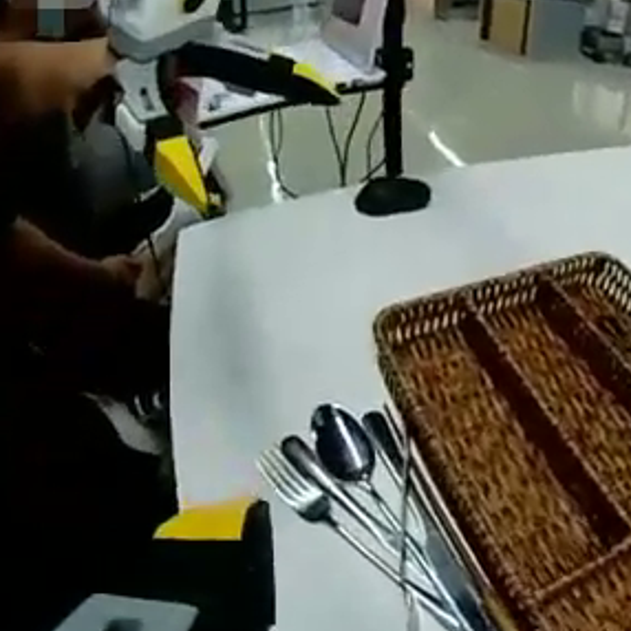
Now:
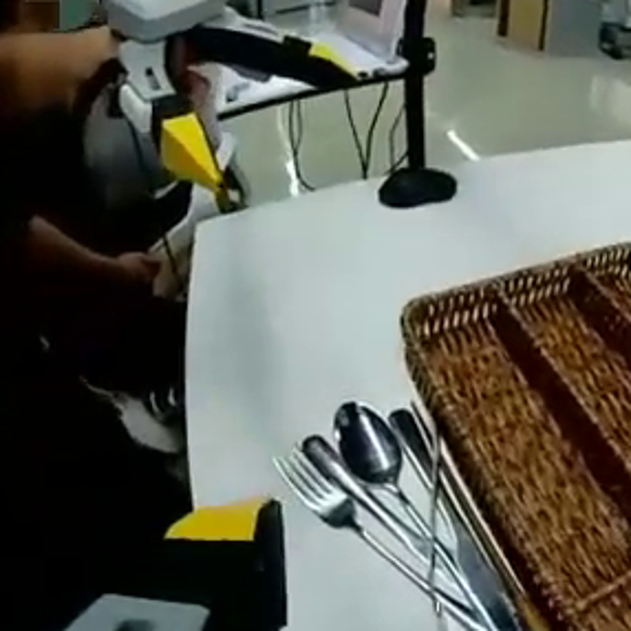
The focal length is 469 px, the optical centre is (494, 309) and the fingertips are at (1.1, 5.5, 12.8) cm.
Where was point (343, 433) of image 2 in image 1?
[319, 434]
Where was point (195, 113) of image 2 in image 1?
[185, 133]
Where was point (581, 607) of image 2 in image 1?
[540, 597]
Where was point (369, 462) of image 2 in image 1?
[344, 461]
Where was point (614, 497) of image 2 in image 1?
[574, 495]
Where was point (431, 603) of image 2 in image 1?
[402, 594]
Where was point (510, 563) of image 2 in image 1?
[476, 557]
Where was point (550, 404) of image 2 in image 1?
[514, 407]
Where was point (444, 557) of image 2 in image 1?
[414, 550]
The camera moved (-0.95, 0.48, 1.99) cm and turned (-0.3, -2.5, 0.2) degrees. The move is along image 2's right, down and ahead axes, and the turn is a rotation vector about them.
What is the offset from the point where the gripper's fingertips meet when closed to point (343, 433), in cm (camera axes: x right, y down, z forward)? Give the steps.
Match in image 1: (319, 434)
Lens distortion: too large to triangulate
Depth by eye ≈ 31.0 cm
Right of the camera ≈ -10.7 cm
Down from the camera ≈ 8.8 cm
From the fingertips = (right, down, depth) − fingertips = (-10.7, 8.8, 31.0) − (1.1, 5.5, 12.8) = (-11.8, 3.3, 18.2) cm
If I closed now, would that point be between the fingertips? no
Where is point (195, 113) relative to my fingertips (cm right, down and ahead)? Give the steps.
Match in image 1: (185, 133)
Lens distortion: too large to triangulate
Depth by eye ≈ 19.6 cm
Right of the camera ≈ -16.0 cm
Down from the camera ≈ -10.4 cm
From the fingertips = (right, down, depth) − fingertips = (-16.0, -10.4, 19.6) − (1.1, 5.5, 12.8) = (-17.1, -15.9, 6.8) cm
If I closed now, would that point be between the fingertips? no
